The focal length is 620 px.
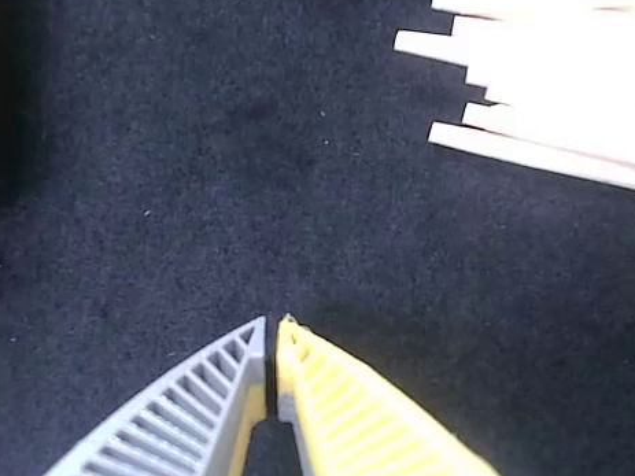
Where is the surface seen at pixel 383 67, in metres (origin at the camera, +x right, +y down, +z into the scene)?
(0.015, -0.039, 0.144)

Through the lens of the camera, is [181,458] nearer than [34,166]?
Yes

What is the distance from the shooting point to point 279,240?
0.462ft

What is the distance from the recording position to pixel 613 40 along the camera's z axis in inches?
5.21

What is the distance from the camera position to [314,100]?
144 mm

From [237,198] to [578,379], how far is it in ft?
0.274

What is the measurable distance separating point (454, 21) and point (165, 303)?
9.1 cm

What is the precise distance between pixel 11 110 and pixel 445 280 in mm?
110

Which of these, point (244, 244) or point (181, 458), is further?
point (244, 244)

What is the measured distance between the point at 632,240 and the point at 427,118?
5.1 cm

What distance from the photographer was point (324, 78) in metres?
0.145

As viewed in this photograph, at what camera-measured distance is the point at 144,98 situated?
14.7 centimetres

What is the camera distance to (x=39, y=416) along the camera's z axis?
0.139 metres

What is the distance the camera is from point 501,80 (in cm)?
13.7

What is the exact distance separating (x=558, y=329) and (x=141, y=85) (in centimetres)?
10.9

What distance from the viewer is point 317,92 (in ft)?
0.474

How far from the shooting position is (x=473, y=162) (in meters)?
0.140

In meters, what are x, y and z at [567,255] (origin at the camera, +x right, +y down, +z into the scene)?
(0.054, 0.004, 0.137)

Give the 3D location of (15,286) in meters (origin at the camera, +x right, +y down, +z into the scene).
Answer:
(-0.070, 0.011, 0.143)

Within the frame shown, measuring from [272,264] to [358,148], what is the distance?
0.108 ft
